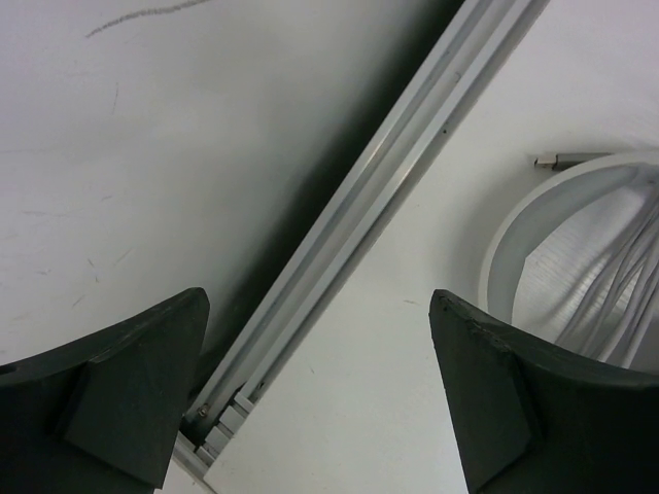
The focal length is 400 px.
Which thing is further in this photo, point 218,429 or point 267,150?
point 218,429

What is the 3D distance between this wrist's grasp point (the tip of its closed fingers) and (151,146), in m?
0.13

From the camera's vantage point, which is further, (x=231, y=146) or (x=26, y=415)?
(x=231, y=146)

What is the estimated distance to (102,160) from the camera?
191mm

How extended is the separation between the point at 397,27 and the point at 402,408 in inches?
12.29

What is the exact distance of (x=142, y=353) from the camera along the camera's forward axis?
0.10m

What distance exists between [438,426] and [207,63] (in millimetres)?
303

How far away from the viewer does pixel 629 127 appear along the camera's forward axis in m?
0.27

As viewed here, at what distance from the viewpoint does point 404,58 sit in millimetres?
356

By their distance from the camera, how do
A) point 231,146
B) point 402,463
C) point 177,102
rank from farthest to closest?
point 402,463, point 231,146, point 177,102

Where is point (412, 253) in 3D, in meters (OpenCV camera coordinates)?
(0.063, 0.001, 0.318)

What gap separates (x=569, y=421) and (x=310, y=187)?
0.34m

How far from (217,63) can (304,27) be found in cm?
6.8

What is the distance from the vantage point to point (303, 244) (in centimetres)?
36.8

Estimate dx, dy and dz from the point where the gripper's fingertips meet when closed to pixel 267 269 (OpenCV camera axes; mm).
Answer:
(-60, 0, 260)

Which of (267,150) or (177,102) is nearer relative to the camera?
(177,102)

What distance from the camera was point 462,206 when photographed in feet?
1.00

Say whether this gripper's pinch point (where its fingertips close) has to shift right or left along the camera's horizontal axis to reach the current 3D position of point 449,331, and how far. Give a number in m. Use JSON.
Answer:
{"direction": "right", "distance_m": 0.042}

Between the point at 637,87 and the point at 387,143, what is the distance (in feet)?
0.57

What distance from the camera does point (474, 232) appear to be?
303 mm

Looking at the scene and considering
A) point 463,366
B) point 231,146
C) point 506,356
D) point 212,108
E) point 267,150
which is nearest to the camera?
point 506,356

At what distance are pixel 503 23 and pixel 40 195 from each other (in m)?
0.31

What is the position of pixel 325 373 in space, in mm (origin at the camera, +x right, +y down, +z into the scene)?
(-6, 104, 347)

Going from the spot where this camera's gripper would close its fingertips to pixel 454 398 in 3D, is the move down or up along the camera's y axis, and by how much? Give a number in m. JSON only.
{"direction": "down", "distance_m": 0.028}

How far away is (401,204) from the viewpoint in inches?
12.52

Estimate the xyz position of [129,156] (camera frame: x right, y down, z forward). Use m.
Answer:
(-0.103, -0.048, 0.202)

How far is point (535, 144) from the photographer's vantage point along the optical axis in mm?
286
